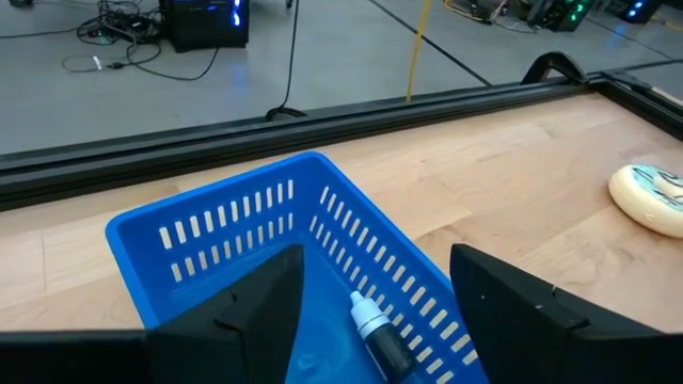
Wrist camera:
Prompt: What's the distance from my viewpoint to the blue basket located at x=266, y=229, in centimeters?
Response: 20.8

Prompt: depth check: the white cap located at x=374, y=324 beyond the surface at x=557, y=228?
Response: no

Prompt: From where the camera stands, is the surface at x=94, y=53 or the surface at x=490, y=365 closer?
Response: surface at x=490, y=365

Prompt: what depth is the surface at x=232, y=101 at
(Unit: centimeters)
Response: 176.0

Prompt: The surface at x=486, y=313 and the surface at x=513, y=168: which one is nearer to the camera?
Response: surface at x=486, y=313

Prompt: Tell me if the surface at x=637, y=238 is beyond 69 centimetres from the camera.
Response: no

